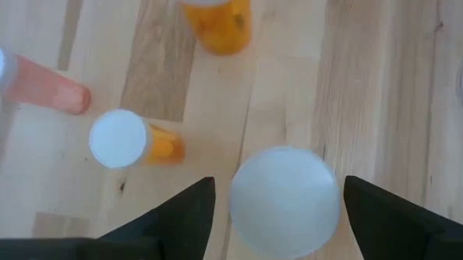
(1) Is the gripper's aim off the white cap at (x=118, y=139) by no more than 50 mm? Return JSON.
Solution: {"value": false}
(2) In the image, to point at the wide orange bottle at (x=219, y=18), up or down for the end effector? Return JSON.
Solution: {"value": "up"}
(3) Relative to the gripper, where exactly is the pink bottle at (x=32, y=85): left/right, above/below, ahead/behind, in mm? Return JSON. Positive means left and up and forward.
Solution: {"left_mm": 129, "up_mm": 37, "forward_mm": 41}
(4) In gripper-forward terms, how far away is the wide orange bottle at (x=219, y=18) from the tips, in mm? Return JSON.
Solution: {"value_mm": 51}
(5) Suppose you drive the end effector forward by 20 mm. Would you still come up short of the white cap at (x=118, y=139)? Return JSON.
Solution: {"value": false}
